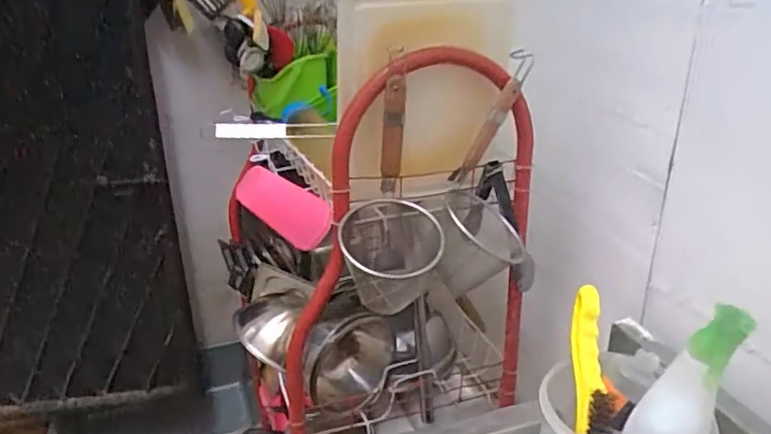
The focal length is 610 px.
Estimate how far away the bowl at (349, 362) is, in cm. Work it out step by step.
Edges: (349, 315), (349, 409)
Real size ≈ 15.0 cm
Size in the image = 409 − 315 = 94 px
Depth = focal length × real size / size in the image = 610 × 15.0 / 94 = 97.3 cm
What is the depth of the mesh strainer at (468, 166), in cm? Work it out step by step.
Edges: (522, 48), (521, 291)
Real size ≈ 32.4 cm
Size in the image = √((522 − 521)² + (291 − 48)²) = 243 px
Depth = focal length × real size / size in the image = 610 × 32.4 / 243 = 81.3 cm
